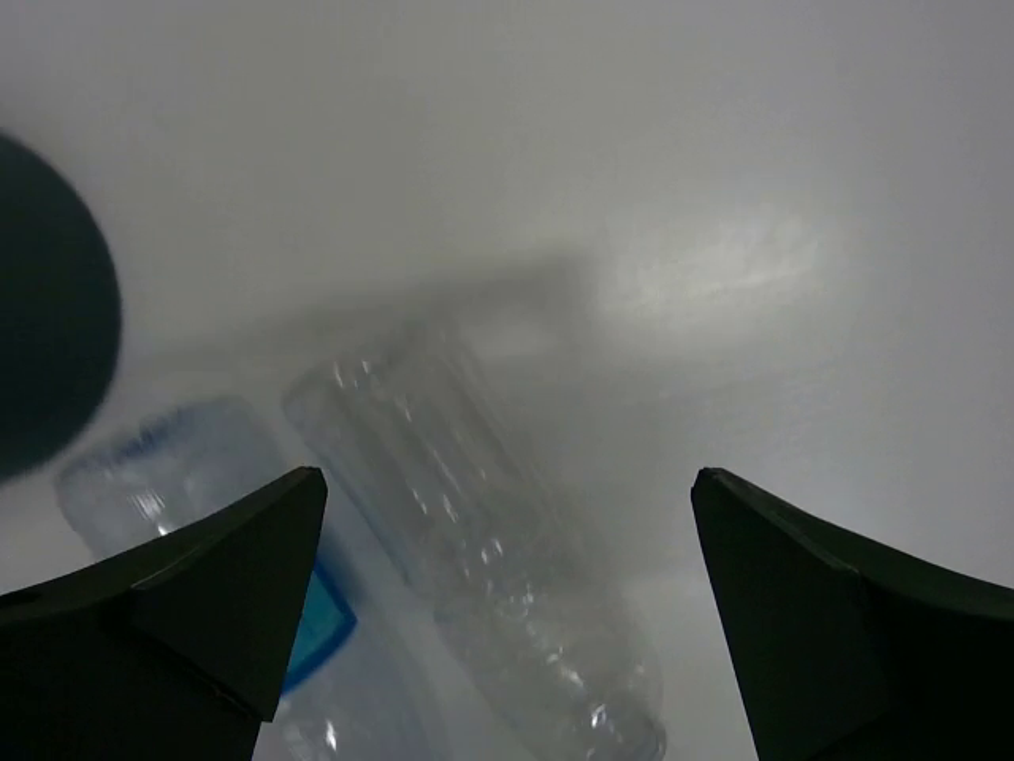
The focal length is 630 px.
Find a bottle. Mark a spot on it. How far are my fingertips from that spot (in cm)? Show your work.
Where the fingertips would meet: pixel (506, 479), depth ≈ 14.9 cm
Bottle: pixel (396, 416), depth ≈ 26.7 cm
Ahead = object depth − fingertip depth = 26.7 − 14.9 = 11.8 cm
Right of the fingertips ≈ -4.9 cm
Down from the fingertips ≈ -1.0 cm
Distance = √(ahead² + right² + down²) = √(11.8² + (-4.9)² + (-1.0)²) = 12.8 cm
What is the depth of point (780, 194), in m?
0.248
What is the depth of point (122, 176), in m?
0.264
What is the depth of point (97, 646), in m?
0.068
